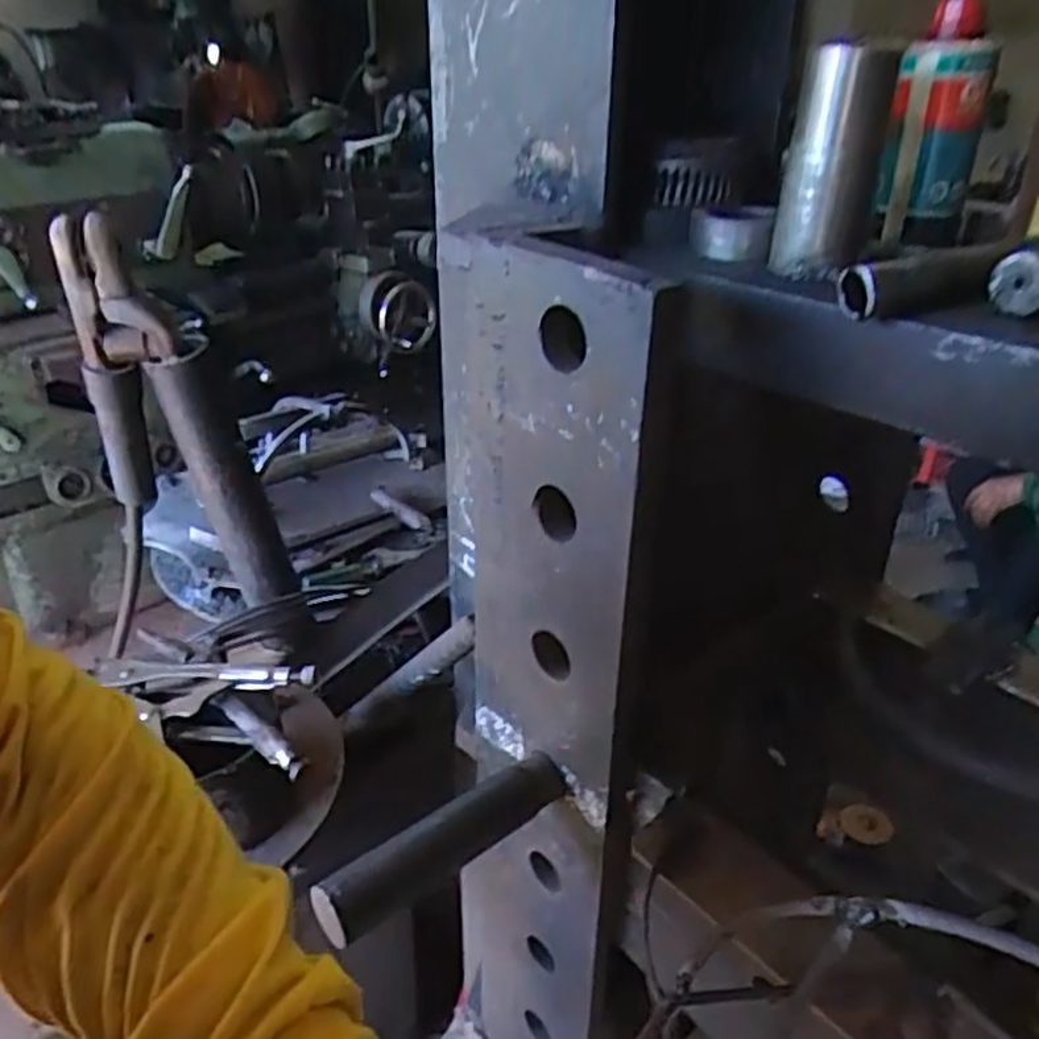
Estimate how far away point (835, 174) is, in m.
0.388
